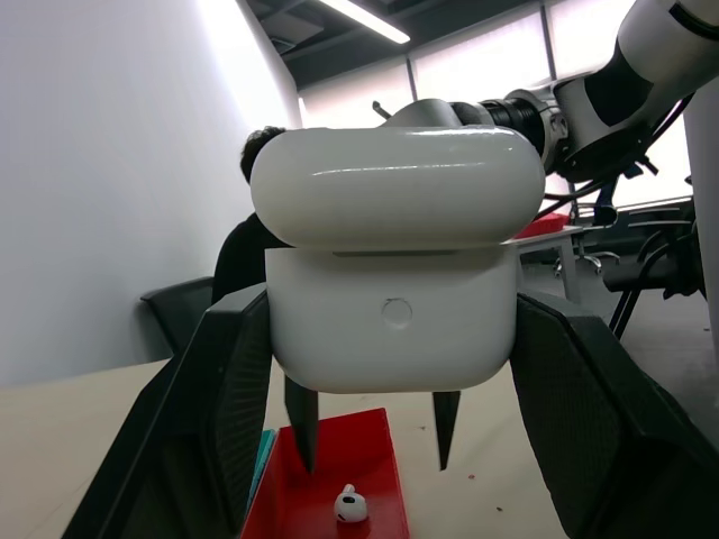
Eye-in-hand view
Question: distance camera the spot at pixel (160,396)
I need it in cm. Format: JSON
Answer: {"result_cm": 6.4}

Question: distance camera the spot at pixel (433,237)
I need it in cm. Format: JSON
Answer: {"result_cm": 7.8}

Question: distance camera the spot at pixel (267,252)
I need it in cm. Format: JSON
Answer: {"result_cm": 9.1}

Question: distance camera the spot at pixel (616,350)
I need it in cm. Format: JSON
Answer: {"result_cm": 6.6}

